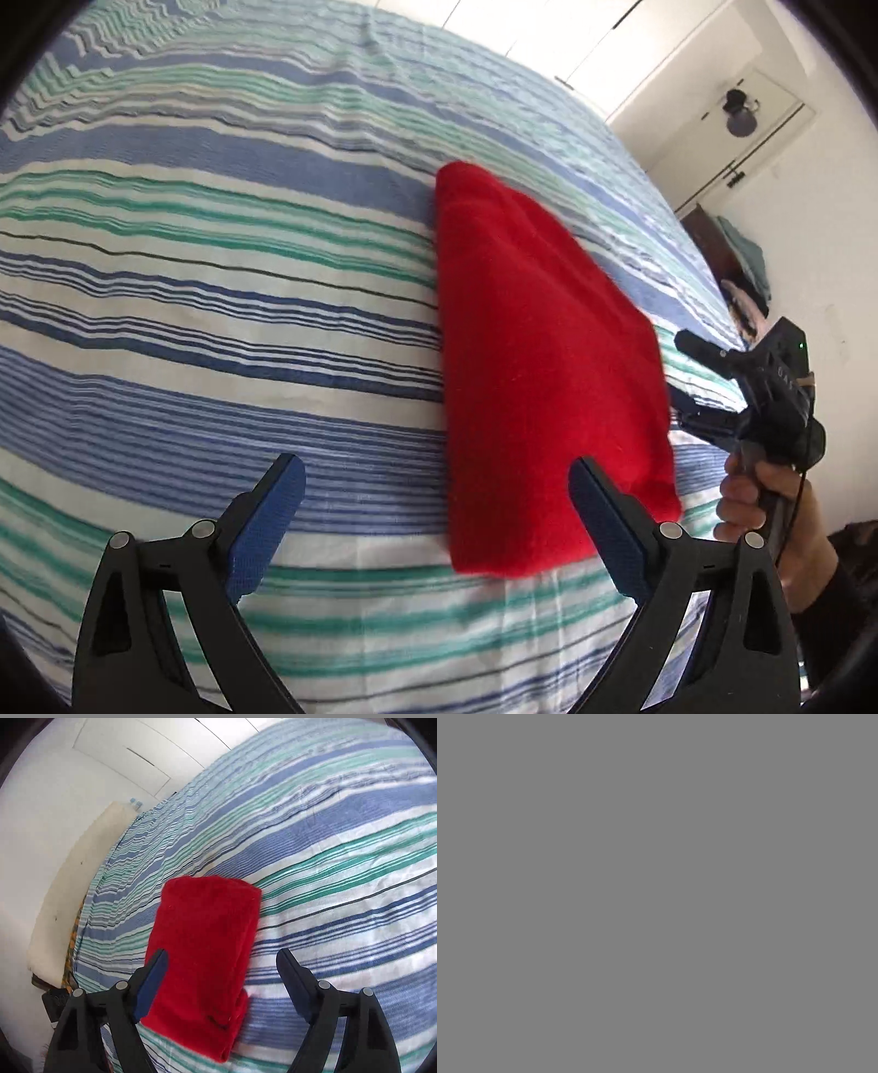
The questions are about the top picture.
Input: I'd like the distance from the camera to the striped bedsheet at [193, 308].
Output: 13.6 cm
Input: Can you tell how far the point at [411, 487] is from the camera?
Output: 14.9 cm
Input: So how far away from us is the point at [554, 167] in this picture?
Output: 41.2 cm
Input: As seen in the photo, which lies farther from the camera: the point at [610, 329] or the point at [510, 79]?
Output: the point at [510, 79]
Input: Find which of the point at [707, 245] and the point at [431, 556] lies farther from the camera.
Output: the point at [707, 245]
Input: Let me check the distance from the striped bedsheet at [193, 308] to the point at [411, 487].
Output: 13.9 cm
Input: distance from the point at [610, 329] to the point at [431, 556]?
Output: 20.2 cm
